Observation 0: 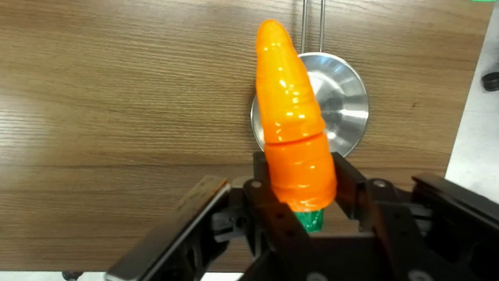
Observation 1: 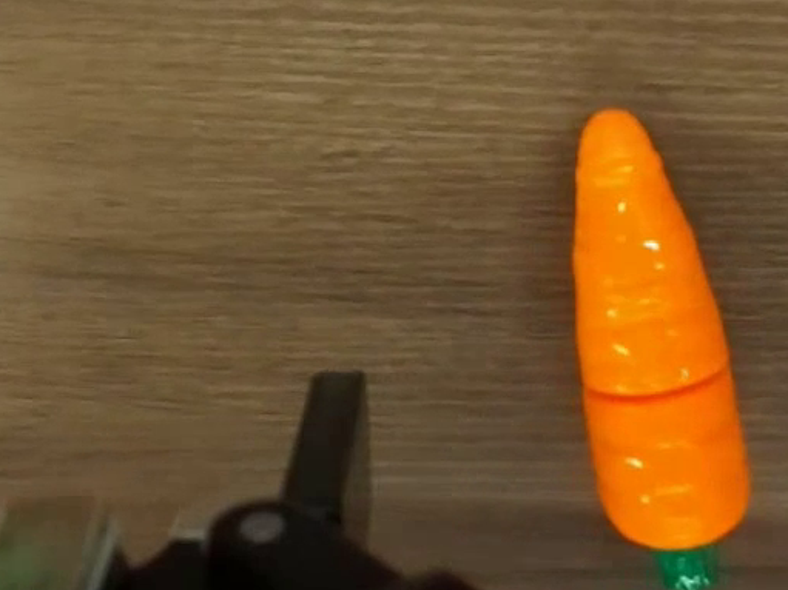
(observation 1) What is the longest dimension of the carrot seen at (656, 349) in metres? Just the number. 0.099
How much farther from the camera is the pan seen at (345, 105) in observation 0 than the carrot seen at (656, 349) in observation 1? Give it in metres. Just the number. 0.113
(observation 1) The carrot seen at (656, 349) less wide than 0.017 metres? No
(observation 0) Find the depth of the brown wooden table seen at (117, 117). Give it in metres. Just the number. 0.336
